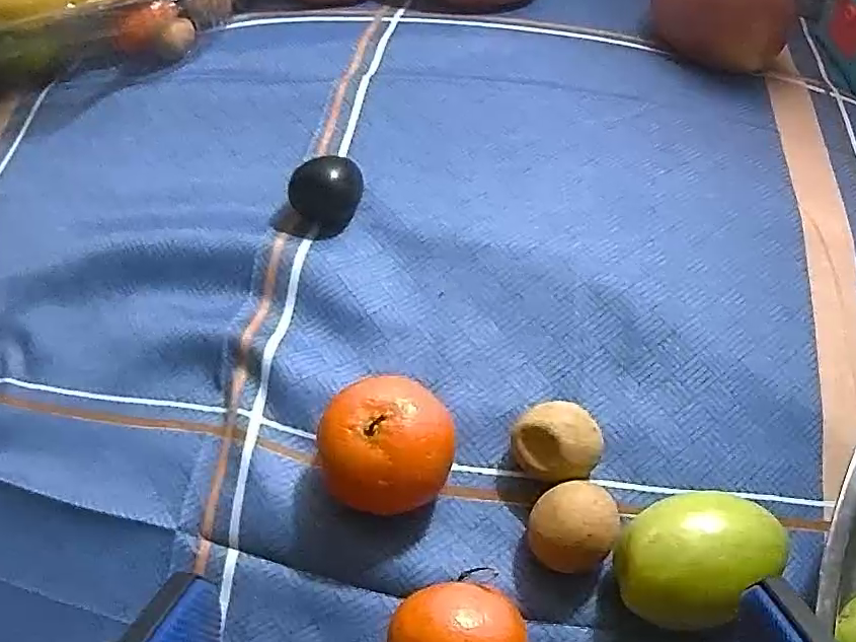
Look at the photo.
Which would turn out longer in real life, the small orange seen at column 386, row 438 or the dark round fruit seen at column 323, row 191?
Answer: small orange
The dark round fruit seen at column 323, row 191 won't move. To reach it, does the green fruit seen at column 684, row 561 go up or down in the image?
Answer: up
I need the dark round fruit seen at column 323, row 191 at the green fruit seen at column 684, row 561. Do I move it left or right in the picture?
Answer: right
